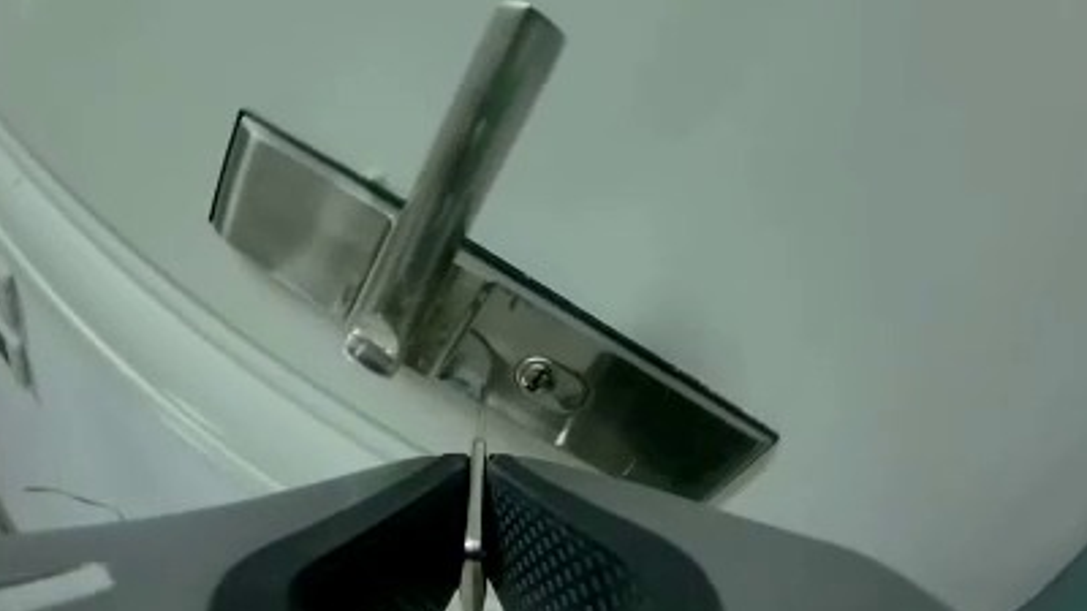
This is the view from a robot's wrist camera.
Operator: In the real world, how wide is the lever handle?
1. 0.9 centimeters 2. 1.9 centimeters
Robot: 2
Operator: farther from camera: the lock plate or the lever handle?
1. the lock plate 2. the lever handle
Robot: 1
